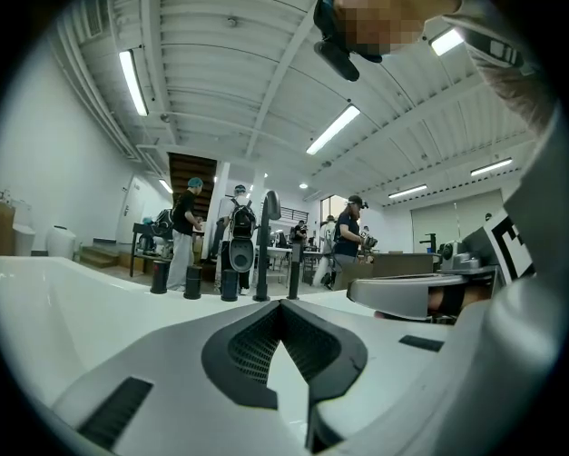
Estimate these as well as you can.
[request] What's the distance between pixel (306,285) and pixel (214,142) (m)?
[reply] roughly 3.752 m
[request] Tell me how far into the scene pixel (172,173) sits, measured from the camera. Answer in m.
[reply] roughly 2.805 m
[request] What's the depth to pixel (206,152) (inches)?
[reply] roughly 96.3 in
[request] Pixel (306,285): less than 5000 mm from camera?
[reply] yes
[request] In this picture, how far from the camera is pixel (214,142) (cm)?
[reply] roughly 246.5 cm
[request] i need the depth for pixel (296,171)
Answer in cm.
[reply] roughly 343.8 cm
